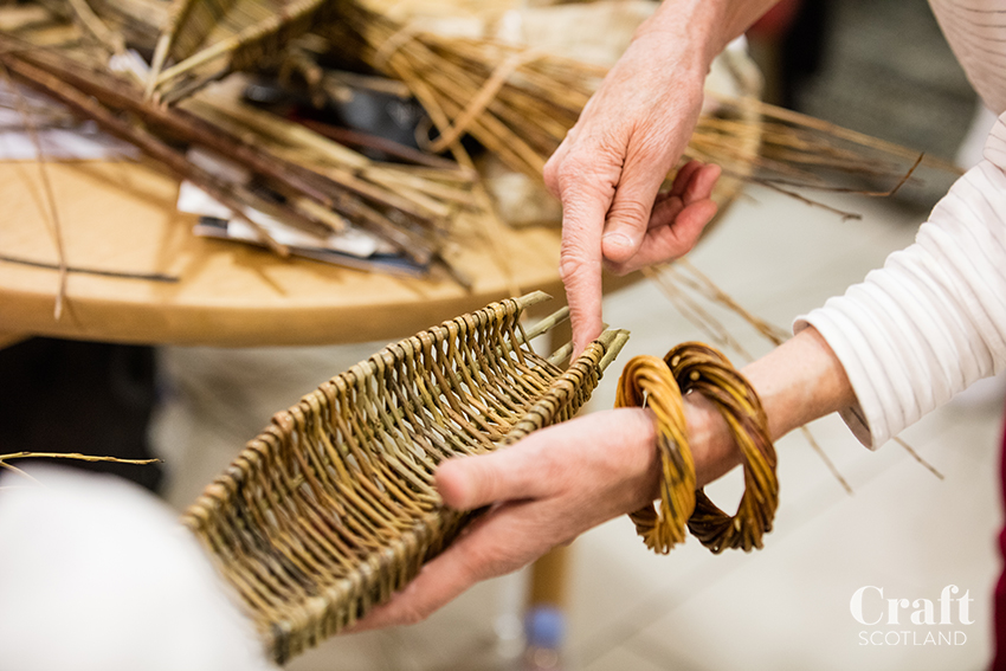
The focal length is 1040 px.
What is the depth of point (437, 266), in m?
0.679
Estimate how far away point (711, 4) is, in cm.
60.5
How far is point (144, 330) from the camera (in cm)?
62.9
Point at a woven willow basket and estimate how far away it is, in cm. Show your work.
Position in the image: (378, 470)
Opposite edges: (236, 587), (562, 317)
Size in the image = √((562 - 236)² + (587 - 317)²) = 423 px
Actual size ≈ 19.0 cm
Depth = focal length · actual size / size in the image = 1040 · 19.0 / 423 = 46.7 cm
